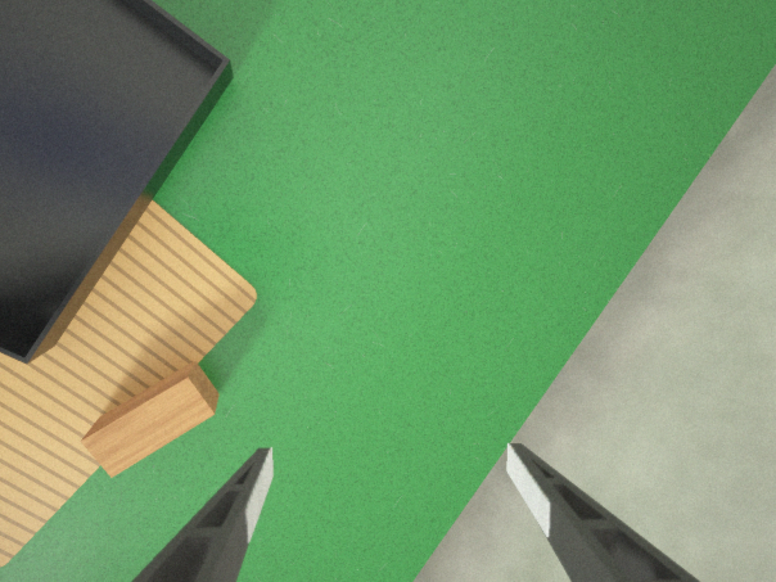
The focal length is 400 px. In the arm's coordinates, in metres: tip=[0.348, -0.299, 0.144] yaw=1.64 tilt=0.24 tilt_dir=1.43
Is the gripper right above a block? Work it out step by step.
Block: pixel (152, 419)
Spot straight below the gripper: (323, 333)
Offset right in the image ≈ -0.117 m
Offset up in the image ≈ -0.037 m
Image right, in the arm's axes = (cos(yaw), sin(yaw)) = (cos(1.64), sin(1.64)) = (-0.069, 0.998)
Image up, in the arm's axes = (-sin(yaw), cos(yaw)) = (-0.998, -0.069)
Move = offset right × image right + offset up × image up = -0.117 × (-0.069, 0.998) + (-0.037) × (-0.998, -0.069) = (0.045, -0.114) m
Target = tip + move = (0.348, -0.299) + (0.045, -0.114) = (0.393, -0.413) m
Length of the move = √(0.045² + (-0.114)²) = 0.123 m
Lined up (within 0.02 m)? 0.123 ≥ 0.02, so no
